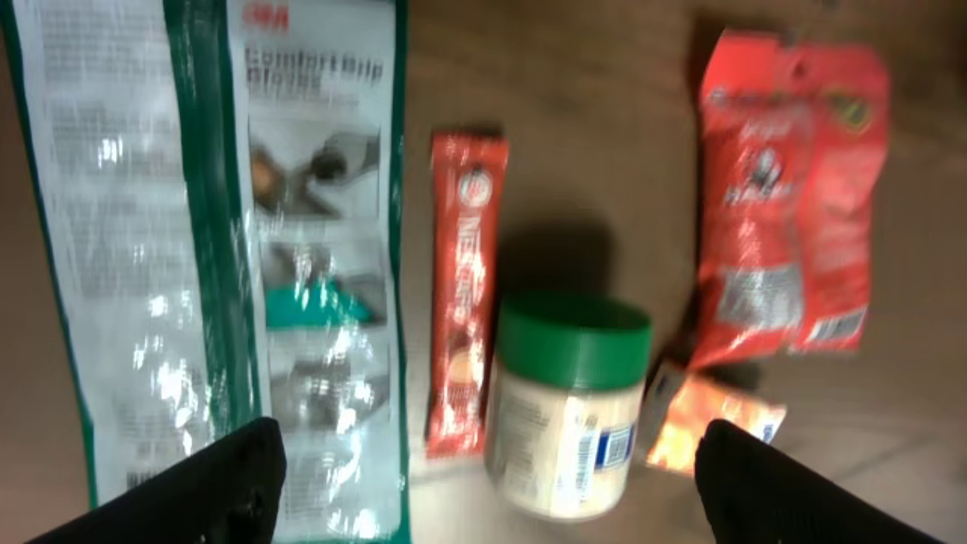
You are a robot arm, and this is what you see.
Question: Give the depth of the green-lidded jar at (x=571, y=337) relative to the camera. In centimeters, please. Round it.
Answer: approx. 18 cm

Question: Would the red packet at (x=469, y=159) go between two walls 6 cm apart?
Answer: yes

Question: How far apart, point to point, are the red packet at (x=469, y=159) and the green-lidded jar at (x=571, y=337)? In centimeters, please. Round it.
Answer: approx. 9 cm

